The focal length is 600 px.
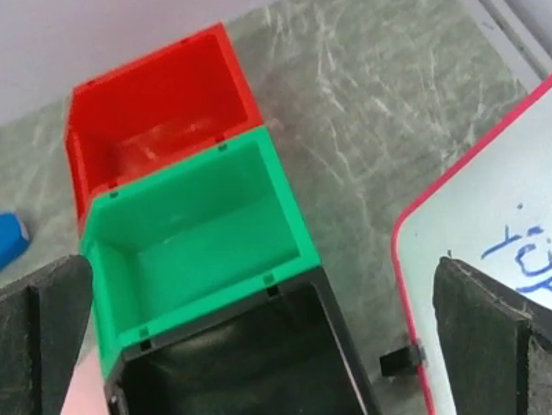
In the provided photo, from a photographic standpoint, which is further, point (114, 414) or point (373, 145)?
point (373, 145)

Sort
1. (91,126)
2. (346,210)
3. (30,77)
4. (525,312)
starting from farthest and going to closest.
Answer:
(30,77), (91,126), (346,210), (525,312)

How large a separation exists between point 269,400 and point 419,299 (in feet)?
0.426

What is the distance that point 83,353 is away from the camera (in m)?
0.484

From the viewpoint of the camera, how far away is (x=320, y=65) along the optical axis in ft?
1.830

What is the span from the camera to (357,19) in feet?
1.875

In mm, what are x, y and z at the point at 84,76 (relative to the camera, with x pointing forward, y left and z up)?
(615, 198, 135)

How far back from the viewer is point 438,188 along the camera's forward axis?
0.394m

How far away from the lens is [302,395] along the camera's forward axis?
0.424 meters

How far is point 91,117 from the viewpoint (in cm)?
53.9

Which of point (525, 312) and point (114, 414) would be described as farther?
point (114, 414)

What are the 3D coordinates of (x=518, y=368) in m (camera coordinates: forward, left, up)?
(0.095, -0.039, -0.026)

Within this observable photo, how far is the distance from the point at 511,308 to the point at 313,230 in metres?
0.380

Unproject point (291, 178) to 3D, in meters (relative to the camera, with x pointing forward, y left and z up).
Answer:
(0.510, -0.013, 0.025)

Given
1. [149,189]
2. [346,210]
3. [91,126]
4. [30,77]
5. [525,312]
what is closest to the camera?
[525,312]

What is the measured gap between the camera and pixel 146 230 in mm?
489

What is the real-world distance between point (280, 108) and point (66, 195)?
217 millimetres

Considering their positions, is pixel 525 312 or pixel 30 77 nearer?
pixel 525 312

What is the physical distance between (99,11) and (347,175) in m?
0.283

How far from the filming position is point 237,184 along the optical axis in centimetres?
47.4

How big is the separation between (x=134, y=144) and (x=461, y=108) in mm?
300

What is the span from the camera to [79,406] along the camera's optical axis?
0.465 m

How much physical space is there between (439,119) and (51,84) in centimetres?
38.8
